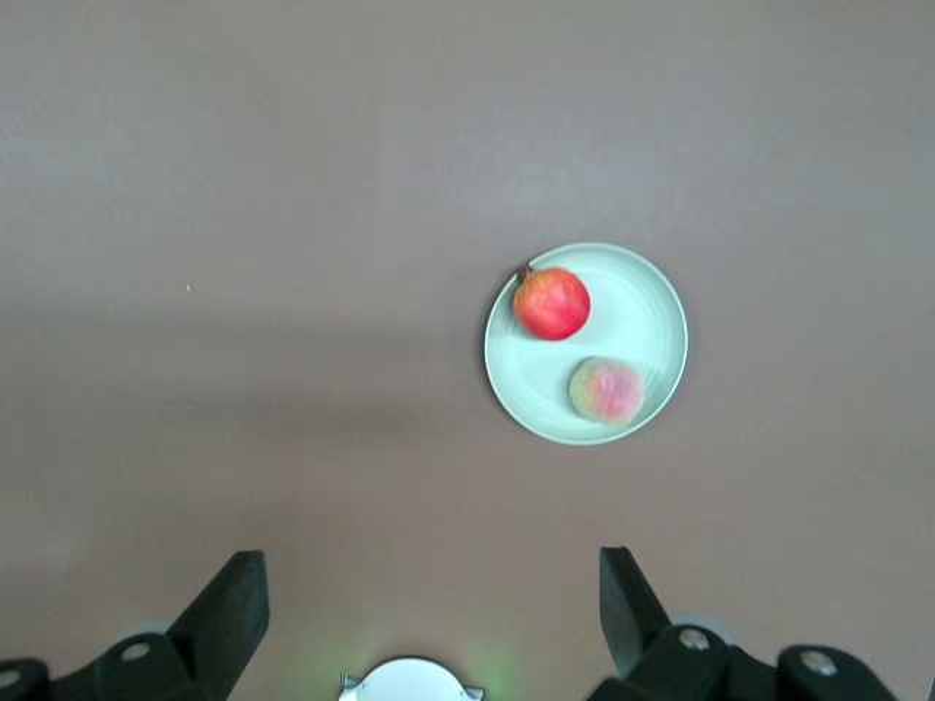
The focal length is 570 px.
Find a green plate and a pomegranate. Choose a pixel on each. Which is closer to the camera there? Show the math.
Green plate: pixel (637, 327), depth ~ 63.6 cm
Pomegranate: pixel (550, 300), depth ~ 56.7 cm
Depths: 56.7 < 63.6
Answer: pomegranate
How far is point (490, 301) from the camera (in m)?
0.64
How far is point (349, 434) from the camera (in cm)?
66.4
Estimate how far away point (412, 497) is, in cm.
67.9
